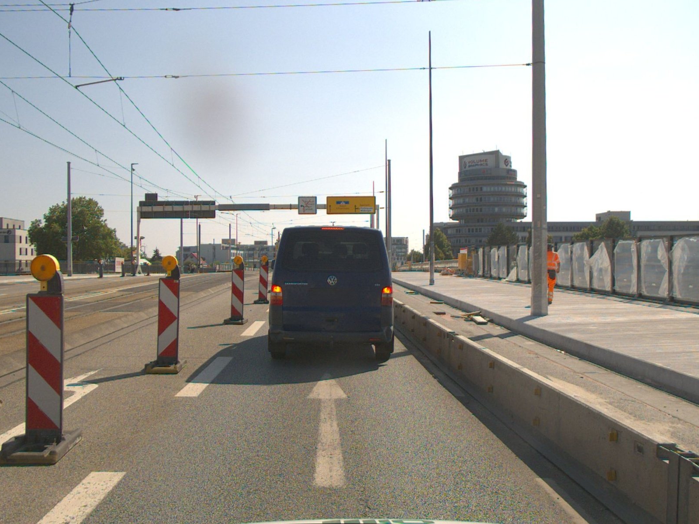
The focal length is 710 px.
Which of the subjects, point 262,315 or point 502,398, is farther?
point 262,315

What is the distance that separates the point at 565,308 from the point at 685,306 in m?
2.97

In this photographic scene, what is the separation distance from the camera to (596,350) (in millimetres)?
11661

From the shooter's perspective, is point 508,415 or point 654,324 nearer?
point 508,415

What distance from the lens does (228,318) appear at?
56.8 feet

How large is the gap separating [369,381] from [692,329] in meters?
7.43

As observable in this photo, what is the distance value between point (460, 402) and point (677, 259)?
14.3 m

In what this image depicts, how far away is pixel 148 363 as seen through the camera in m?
9.80

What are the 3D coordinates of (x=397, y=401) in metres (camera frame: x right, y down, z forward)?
(0.52, 1.44, 7.62)

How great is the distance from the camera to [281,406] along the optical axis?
731 cm

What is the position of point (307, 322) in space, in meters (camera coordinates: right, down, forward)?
(-0.59, 0.81, 9.93)

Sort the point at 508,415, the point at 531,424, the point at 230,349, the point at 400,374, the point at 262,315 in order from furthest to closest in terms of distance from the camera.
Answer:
the point at 262,315
the point at 230,349
the point at 400,374
the point at 508,415
the point at 531,424

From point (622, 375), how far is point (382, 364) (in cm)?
344

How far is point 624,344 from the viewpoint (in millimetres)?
11507

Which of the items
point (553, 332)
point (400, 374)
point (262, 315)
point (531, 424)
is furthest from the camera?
point (262, 315)

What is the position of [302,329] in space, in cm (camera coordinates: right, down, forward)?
(-67, 91, 994)

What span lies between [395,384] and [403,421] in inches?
76.8

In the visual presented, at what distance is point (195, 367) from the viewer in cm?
983

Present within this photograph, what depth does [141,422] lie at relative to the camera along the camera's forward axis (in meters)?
6.48

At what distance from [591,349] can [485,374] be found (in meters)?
4.68

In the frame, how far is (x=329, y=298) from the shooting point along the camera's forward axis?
10.00 metres

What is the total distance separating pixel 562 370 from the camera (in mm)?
10187

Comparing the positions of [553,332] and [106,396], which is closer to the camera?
[106,396]
